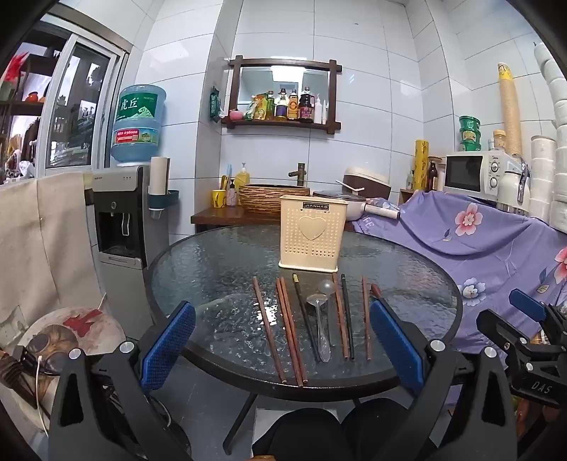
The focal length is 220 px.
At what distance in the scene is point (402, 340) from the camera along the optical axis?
71mm

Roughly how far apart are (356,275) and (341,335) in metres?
0.217

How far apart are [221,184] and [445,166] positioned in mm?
1423

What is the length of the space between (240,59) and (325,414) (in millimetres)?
1814

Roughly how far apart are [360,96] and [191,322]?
5.379 ft

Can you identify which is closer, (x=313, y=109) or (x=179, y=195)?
(x=179, y=195)

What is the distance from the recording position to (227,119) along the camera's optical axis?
1.226 m

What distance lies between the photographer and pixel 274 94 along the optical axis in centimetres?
122.0

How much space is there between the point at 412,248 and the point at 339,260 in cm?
51.2

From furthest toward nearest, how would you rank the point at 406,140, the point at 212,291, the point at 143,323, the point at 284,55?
the point at 406,140
the point at 284,55
the point at 143,323
the point at 212,291

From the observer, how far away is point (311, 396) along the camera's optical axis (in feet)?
0.602

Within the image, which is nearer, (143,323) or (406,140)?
(143,323)

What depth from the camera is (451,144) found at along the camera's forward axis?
3.203ft

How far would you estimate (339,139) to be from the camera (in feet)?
4.335

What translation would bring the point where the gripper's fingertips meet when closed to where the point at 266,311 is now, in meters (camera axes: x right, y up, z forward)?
(-0.025, -0.078, 0.192)

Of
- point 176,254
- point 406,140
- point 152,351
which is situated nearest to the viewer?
point 152,351

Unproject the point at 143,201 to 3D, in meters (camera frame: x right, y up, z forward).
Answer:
(-0.605, 0.161, 0.797)

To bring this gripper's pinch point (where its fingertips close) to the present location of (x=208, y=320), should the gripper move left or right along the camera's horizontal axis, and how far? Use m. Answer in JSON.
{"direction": "left", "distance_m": 0.107}

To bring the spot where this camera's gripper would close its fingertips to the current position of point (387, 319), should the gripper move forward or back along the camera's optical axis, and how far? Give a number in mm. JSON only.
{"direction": "back", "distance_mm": 43}

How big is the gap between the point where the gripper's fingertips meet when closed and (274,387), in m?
0.133

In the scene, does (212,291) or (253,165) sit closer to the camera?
(212,291)

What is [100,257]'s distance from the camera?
0.818 meters

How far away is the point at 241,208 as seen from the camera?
1260 mm

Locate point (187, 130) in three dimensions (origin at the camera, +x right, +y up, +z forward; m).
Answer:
(-0.487, 0.551, 0.939)

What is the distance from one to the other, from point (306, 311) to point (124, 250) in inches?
38.04

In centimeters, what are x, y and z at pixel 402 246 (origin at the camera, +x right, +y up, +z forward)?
(43.0, -3.1, 70.1)

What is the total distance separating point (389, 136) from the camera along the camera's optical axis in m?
1.297
